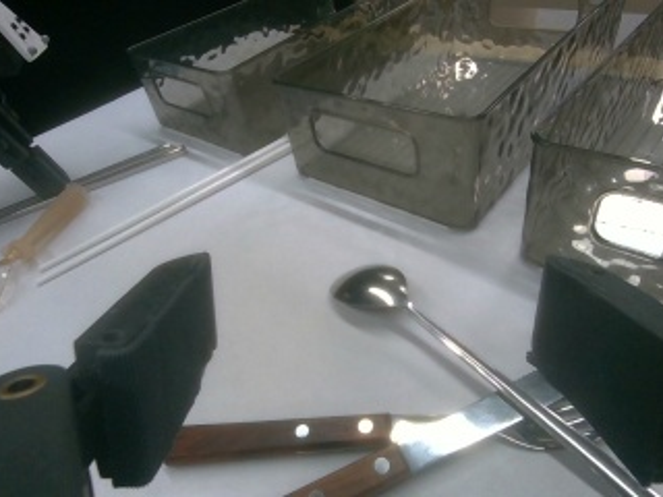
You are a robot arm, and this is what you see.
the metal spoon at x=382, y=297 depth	239 mm
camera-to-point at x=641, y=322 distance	70 mm
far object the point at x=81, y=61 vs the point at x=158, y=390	the point at x=81, y=61
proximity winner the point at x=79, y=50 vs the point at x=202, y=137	the point at x=202, y=137
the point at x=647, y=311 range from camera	73 mm
